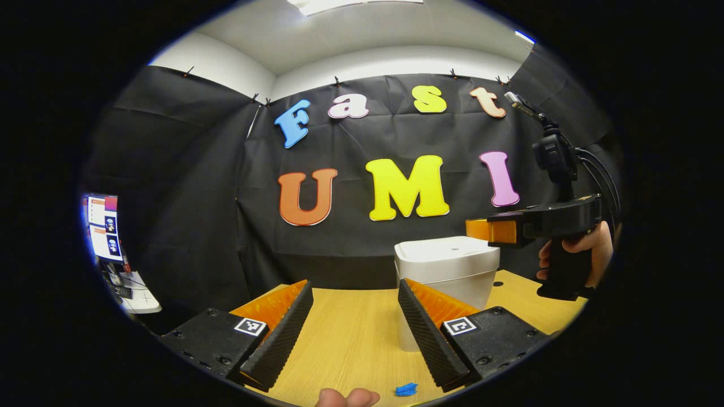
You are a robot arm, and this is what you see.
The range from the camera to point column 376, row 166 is 78.6 centimeters.
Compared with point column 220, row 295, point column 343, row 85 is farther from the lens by 31.5 centimeters.
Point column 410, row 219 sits 74.5 centimeters from the camera.
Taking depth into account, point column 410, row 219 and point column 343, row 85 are 101.1 centimeters apart.
